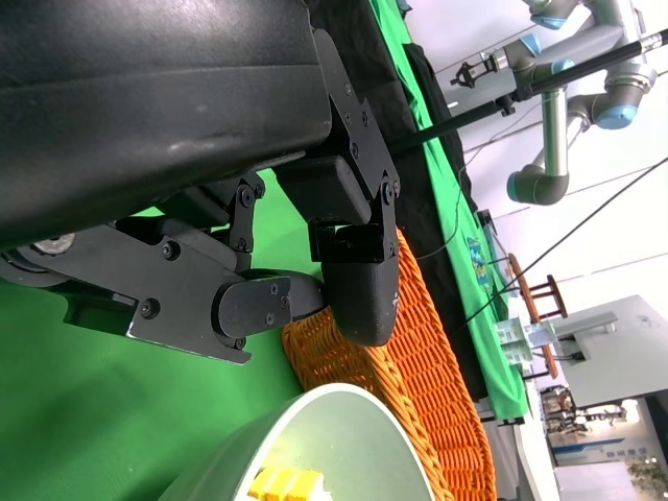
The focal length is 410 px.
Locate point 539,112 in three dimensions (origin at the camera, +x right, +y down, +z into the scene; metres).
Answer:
(0.784, -0.550, 1.609)

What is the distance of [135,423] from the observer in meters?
0.193

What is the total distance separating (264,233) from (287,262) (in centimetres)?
3.6

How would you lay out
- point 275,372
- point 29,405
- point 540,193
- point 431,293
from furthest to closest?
point 540,193
point 431,293
point 275,372
point 29,405

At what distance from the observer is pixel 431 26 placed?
5.484ft

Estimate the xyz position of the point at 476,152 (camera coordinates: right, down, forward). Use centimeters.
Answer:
(57.0, -41.3, 172.0)

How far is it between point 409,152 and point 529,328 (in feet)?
1.623

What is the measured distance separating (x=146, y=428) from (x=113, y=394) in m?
0.024

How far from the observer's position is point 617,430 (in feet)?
13.955

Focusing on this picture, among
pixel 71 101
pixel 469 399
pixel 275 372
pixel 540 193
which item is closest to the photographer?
pixel 71 101

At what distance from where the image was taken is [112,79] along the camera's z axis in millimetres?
51

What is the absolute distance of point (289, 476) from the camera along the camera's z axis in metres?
0.208

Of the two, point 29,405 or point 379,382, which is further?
point 379,382

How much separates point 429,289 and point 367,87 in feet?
1.470

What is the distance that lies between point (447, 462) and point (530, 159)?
154.2 centimetres

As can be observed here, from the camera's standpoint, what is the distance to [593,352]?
126.5cm

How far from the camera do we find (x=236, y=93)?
6.7cm

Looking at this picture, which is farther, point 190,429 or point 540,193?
point 540,193

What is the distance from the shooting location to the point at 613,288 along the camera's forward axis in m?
1.758

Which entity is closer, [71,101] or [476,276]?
[71,101]

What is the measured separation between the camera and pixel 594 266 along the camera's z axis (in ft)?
5.721

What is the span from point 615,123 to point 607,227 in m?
0.459

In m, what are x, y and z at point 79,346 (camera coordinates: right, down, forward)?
(-0.117, 0.042, 0.182)
